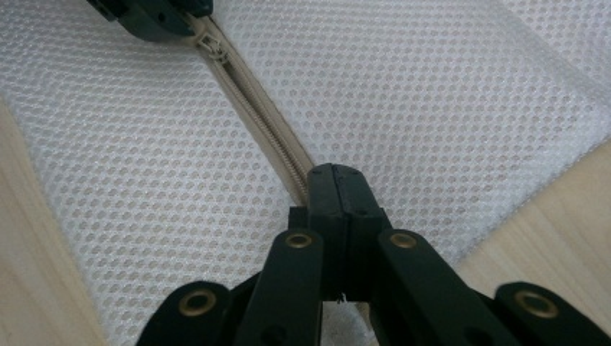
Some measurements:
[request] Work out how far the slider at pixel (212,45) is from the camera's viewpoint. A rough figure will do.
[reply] 13 centimeters
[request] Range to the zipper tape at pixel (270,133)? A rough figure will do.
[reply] 12 centimeters
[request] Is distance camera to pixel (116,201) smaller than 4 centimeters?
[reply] No
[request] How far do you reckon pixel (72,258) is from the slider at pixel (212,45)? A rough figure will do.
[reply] 9 centimeters
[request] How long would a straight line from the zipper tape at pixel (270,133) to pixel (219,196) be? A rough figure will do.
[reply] 3 centimeters
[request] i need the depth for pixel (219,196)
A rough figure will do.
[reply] 10 centimeters
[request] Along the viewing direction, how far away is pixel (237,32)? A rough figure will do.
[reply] 13 centimeters
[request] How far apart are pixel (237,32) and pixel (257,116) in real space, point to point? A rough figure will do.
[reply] 4 centimeters
